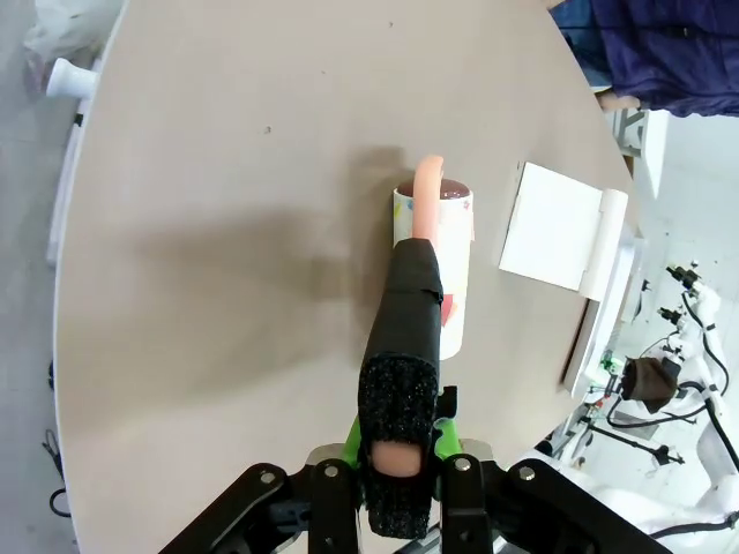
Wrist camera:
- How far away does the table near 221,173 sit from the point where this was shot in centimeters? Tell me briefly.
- 16.2 cm from the camera.
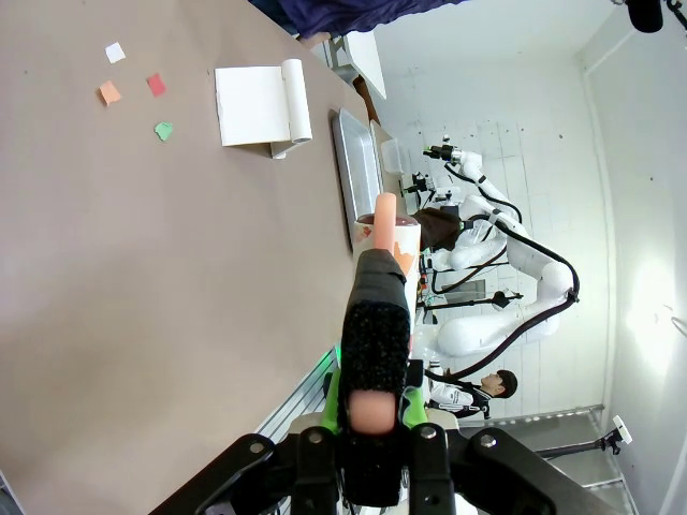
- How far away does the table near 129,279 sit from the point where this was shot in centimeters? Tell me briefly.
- 28.6 cm from the camera.
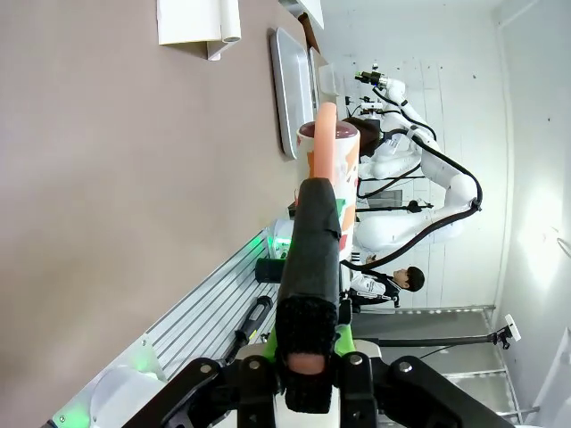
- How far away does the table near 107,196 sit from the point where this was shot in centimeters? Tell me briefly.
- 29.5 cm from the camera.
